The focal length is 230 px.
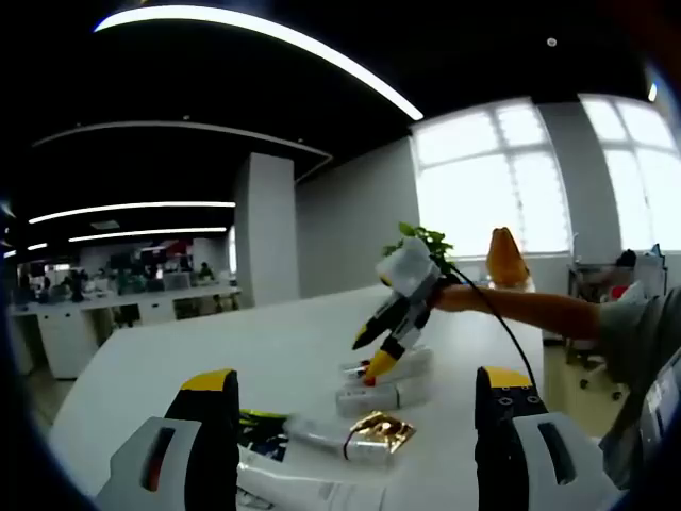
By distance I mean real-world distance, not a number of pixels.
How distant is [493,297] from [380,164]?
2811 millimetres

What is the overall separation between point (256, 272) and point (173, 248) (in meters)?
3.094

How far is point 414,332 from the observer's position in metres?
0.299

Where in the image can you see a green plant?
(420, 240)

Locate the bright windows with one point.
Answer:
[490,176]

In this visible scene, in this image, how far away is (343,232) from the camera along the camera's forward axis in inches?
127.44

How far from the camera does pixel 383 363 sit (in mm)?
294

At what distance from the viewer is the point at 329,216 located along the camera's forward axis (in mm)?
3425

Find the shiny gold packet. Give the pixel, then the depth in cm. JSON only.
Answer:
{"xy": [378, 431], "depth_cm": 20.6}

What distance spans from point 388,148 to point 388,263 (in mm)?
2772

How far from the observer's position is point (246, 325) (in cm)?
72.8

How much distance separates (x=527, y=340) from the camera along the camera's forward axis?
0.378 m

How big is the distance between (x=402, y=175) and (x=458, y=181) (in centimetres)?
68.3

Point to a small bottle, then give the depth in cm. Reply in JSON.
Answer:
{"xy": [367, 397], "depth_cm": 25.9}

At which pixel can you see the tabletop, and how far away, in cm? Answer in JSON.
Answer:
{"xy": [266, 341], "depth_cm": 56.6}

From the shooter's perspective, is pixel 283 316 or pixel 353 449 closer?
pixel 353 449

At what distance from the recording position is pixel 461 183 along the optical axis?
2.108 meters

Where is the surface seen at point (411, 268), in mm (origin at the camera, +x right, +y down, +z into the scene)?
(81, 0, 301)

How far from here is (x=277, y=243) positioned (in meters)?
2.801

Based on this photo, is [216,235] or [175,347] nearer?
[175,347]

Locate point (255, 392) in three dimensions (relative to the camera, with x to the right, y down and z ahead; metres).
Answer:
(-0.157, 0.202, 0.306)

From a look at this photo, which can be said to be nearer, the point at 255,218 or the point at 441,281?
the point at 441,281
